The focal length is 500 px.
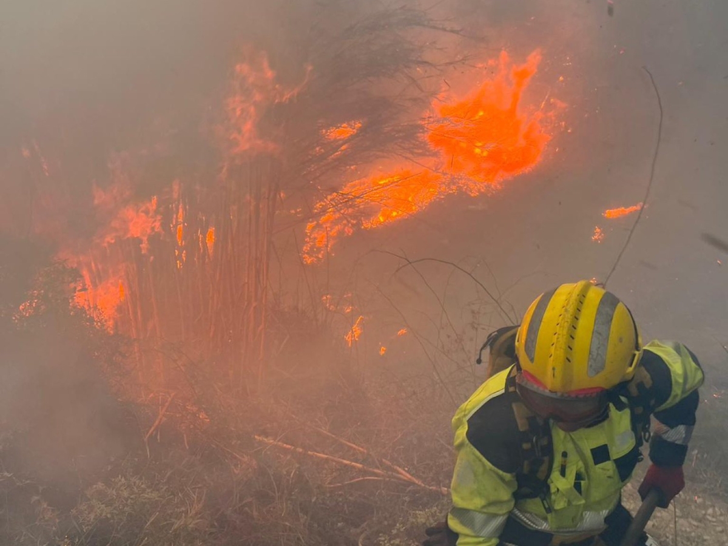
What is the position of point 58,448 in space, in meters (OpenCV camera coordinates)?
(-2.51, 1.44, 4.14)

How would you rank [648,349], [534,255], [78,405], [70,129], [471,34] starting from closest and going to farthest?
[648,349], [78,405], [70,129], [471,34], [534,255]

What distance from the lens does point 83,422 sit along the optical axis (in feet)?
14.2

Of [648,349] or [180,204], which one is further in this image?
[180,204]

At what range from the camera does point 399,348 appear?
747 cm

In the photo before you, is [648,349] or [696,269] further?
[696,269]

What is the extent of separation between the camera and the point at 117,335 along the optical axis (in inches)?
203

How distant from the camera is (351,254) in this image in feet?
24.0

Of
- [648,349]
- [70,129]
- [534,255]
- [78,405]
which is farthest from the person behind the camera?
[534,255]

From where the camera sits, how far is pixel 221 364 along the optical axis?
5266 mm

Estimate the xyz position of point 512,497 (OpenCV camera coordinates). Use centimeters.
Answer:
(51, 77, 174)

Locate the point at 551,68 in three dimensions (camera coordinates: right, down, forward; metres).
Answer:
(3.23, -3.53, 8.70)

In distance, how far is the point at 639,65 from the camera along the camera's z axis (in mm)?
9570

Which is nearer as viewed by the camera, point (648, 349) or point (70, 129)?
point (648, 349)

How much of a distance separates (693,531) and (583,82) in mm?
7899

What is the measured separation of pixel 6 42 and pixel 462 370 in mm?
6015

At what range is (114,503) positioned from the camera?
3.67 metres

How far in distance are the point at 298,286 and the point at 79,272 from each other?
91.2 inches

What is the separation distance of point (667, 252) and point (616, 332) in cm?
1150

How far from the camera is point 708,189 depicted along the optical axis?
11.8m

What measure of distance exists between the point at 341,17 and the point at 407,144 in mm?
1621

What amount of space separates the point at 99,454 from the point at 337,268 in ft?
12.1

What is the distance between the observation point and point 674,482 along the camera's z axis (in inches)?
84.2
